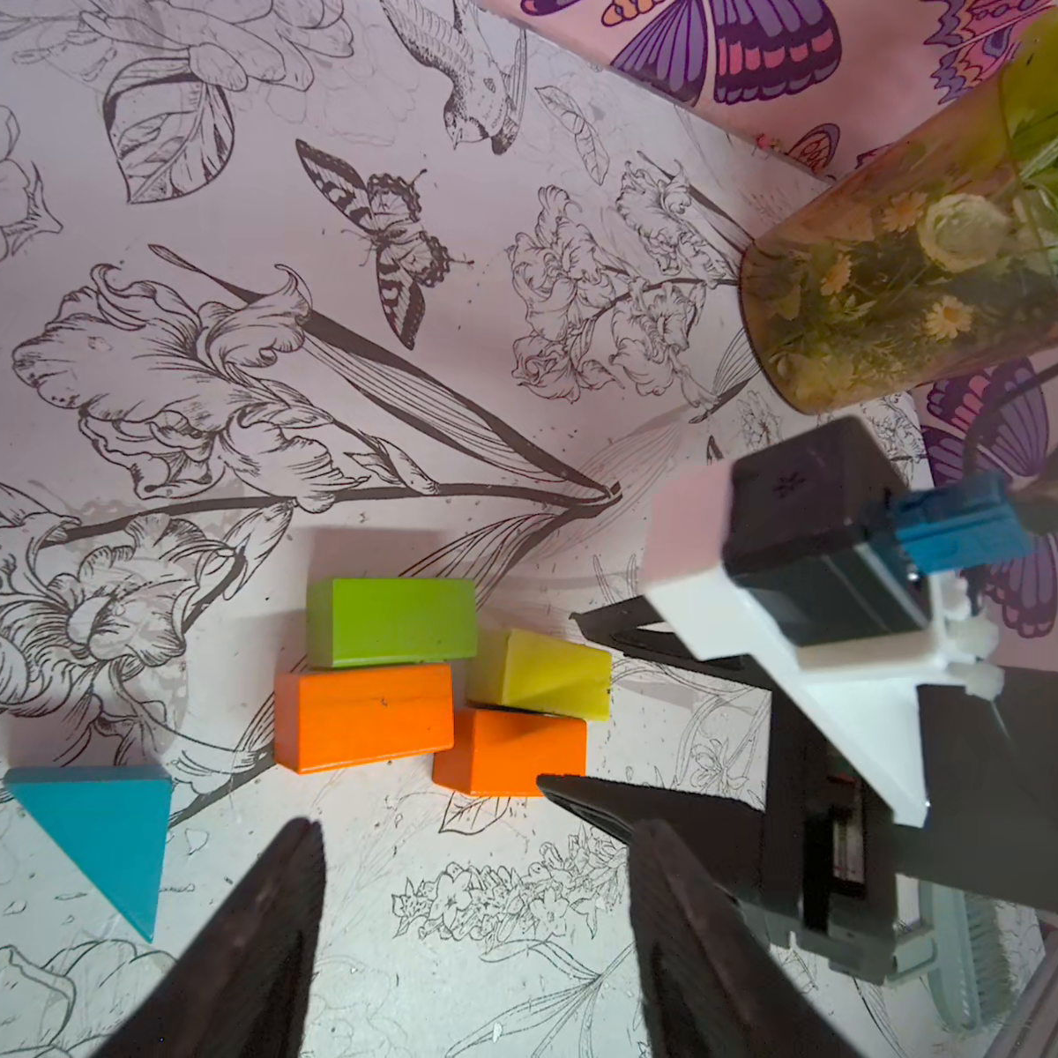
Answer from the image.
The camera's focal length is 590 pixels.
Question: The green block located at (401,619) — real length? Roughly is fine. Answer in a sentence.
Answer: From one end to the other, the green block located at (401,619) is roughly 6 cm.

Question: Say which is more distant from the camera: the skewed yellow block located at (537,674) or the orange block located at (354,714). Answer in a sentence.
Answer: For the skewed yellow block located at (537,674) versus the orange block located at (354,714), the deeper object is the skewed yellow block.

